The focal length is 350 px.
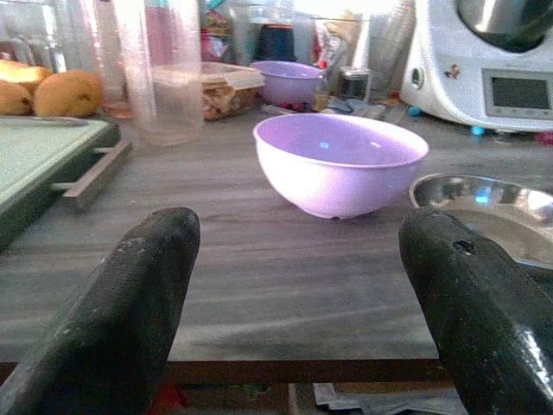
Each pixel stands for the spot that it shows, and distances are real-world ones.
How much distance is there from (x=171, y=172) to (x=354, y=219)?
0.599ft

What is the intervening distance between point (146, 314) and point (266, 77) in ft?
1.800

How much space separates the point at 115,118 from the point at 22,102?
0.104m

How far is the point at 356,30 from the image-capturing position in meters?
0.653

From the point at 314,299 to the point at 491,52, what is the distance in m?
0.548

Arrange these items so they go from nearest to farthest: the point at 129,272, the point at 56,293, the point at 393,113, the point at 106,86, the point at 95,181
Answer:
1. the point at 129,272
2. the point at 56,293
3. the point at 95,181
4. the point at 106,86
5. the point at 393,113

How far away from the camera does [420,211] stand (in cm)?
9.9

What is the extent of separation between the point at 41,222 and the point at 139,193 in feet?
0.246

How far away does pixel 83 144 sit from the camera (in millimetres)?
341

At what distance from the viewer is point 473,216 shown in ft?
0.893

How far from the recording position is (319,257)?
0.231 metres

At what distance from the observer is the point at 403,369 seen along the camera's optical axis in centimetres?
16.8

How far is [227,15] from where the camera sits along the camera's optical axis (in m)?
0.642

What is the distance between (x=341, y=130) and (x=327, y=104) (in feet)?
0.947

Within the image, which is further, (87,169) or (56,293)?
(87,169)

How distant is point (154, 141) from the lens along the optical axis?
40.1cm

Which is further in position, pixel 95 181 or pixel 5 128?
pixel 5 128

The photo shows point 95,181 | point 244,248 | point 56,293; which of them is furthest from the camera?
point 95,181

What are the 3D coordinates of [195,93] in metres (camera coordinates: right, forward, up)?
(-0.096, 0.406, 0.132)

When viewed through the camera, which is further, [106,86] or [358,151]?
[106,86]

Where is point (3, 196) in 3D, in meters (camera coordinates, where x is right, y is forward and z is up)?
(-0.189, 0.239, 0.007)

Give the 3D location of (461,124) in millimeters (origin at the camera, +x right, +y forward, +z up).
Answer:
(310, 583, 140)

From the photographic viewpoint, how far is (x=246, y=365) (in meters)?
0.162
